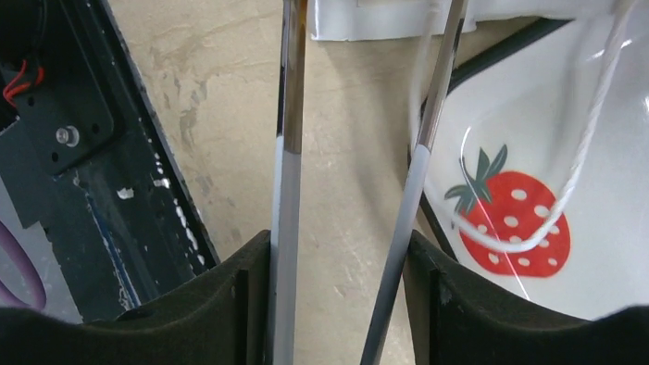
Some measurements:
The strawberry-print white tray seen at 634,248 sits 12.7 centimetres from the gripper's fingertips.
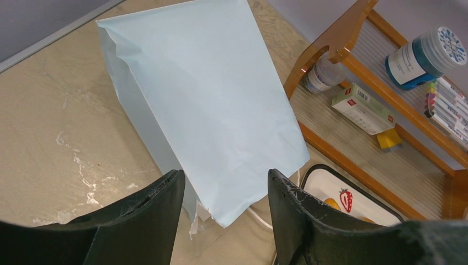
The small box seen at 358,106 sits 39.3 centimetres from the gripper's fingertips.
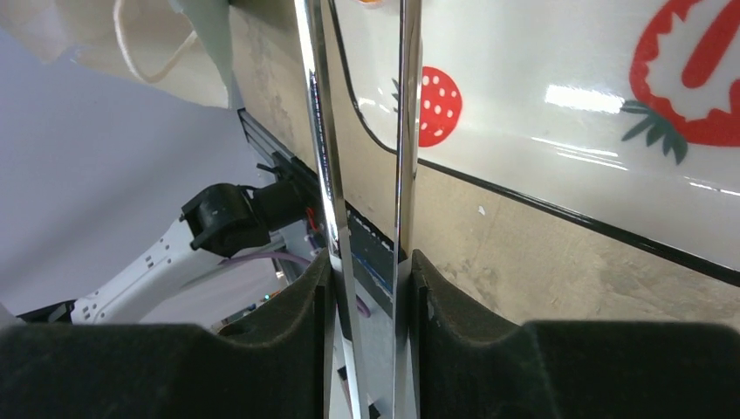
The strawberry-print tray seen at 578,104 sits 9.6 centimetres from the gripper's fingertips.
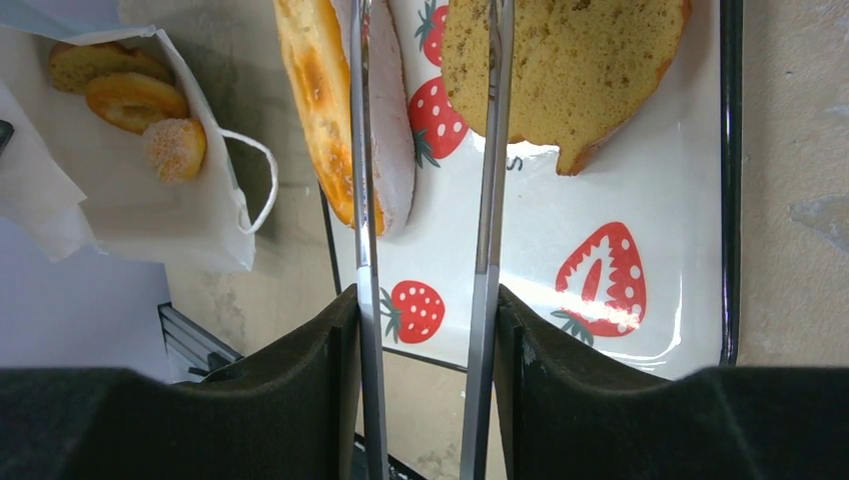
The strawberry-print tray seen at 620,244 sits 10.9 centimetres from the gripper's fingertips.
